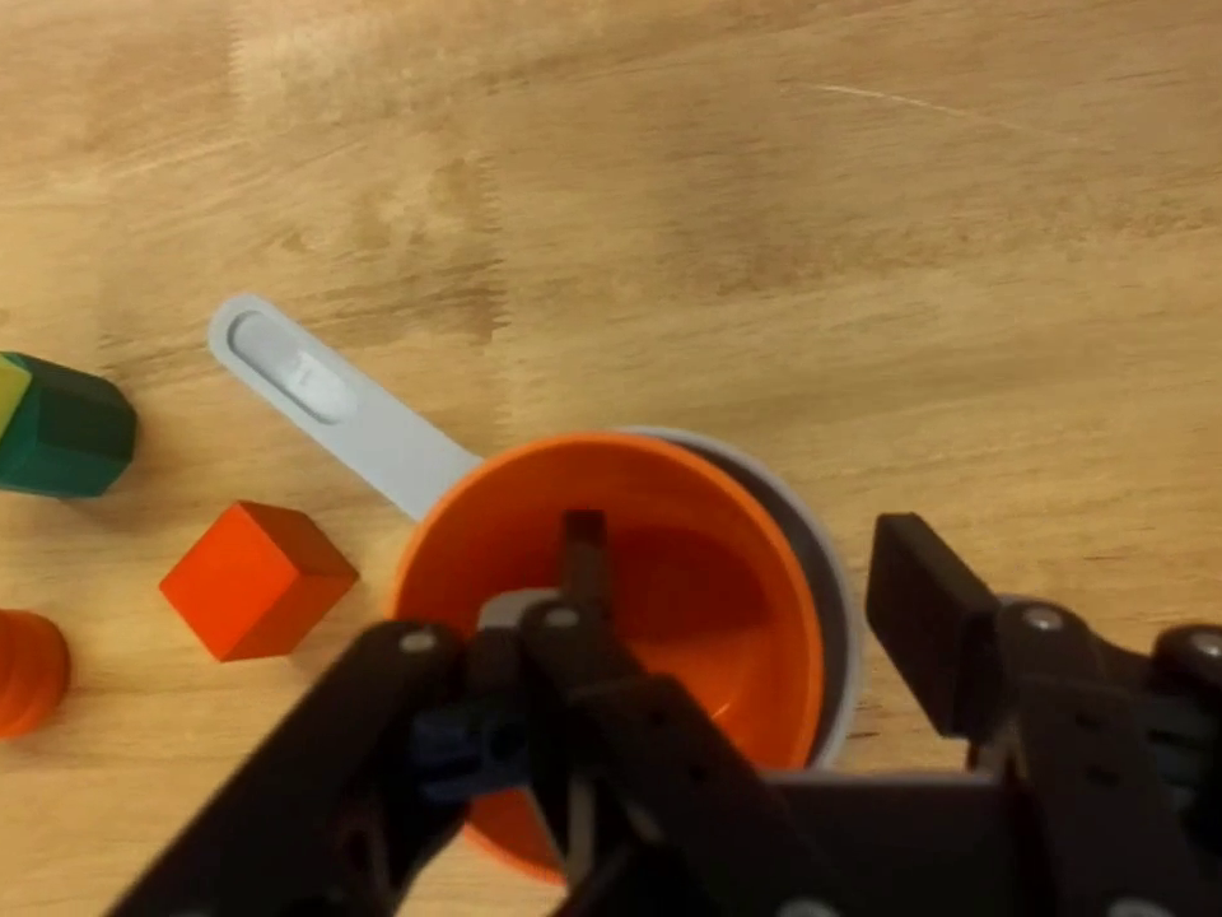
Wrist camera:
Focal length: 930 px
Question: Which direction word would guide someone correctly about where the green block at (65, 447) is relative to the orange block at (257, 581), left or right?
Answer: left

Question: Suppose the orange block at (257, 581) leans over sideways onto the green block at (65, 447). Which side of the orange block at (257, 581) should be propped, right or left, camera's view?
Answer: left

